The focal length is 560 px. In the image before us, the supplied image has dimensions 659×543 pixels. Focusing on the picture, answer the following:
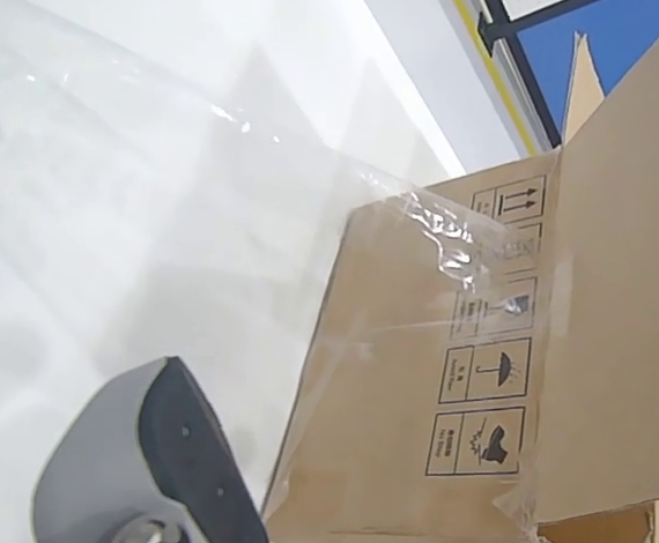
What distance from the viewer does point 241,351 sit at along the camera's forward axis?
1.057 ft

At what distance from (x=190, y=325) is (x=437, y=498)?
0.503ft

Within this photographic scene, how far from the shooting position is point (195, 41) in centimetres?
35.1

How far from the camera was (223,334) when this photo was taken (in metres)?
0.317

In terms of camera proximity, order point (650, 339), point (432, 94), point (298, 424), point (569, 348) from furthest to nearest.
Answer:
point (432, 94) > point (298, 424) > point (569, 348) > point (650, 339)

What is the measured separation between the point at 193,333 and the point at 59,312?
0.208 ft

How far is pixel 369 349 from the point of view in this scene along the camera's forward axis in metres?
0.318

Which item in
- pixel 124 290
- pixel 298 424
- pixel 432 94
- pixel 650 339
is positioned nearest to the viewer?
pixel 650 339

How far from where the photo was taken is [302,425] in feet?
1.059

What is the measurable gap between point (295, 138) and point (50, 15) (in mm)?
150

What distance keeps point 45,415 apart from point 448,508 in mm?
170

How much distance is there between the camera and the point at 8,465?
0.742 ft

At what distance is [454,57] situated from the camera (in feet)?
7.150

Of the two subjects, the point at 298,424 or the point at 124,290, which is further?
the point at 298,424

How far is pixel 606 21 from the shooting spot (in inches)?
88.53

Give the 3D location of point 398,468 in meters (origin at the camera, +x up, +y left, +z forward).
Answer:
(-0.095, -0.031, 0.260)

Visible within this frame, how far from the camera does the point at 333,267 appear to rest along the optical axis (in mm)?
394

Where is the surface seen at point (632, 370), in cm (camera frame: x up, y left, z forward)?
(-3.4, -11.1, 18.5)

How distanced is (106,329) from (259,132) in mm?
161

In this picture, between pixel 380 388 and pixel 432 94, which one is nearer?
pixel 380 388

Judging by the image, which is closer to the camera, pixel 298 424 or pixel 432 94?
pixel 298 424

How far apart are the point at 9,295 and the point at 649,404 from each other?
0.246 metres

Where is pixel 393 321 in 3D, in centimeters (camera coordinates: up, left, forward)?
(-2.8, -3.6, 31.8)
